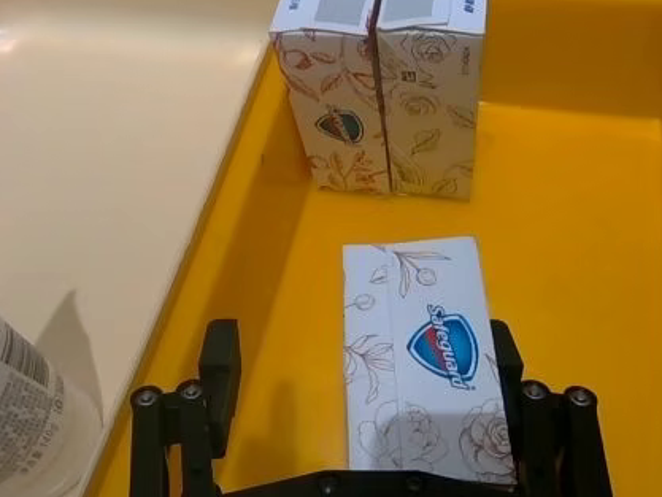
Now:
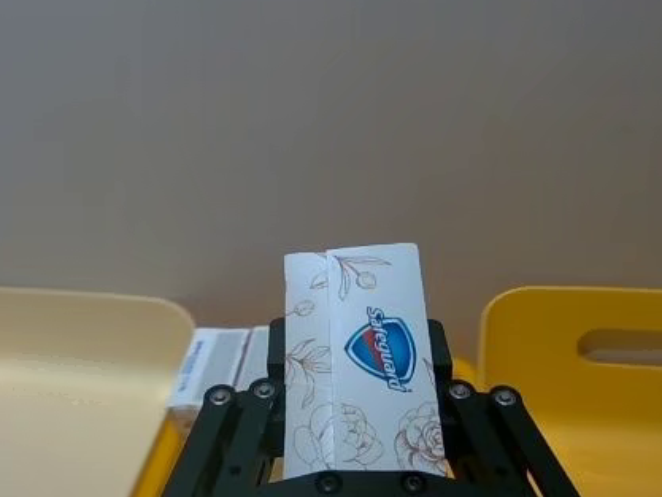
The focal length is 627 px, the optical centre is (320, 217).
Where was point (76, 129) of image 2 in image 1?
out of view
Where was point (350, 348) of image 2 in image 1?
moved
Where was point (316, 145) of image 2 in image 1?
out of view
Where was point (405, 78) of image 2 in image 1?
out of view
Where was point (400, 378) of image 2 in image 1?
moved
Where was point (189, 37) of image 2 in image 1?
out of view
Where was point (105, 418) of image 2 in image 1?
[171, 87]
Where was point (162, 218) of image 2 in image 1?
out of view
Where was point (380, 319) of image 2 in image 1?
moved
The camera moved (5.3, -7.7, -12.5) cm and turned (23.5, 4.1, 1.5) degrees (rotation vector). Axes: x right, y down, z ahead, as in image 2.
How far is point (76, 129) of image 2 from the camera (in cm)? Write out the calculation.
Match in image 1: out of view, so can't triangulate
Depth: about 37.9 cm
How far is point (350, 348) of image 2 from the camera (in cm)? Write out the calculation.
Match in image 1: it moved, so can't triangulate
Depth: about 14.7 cm
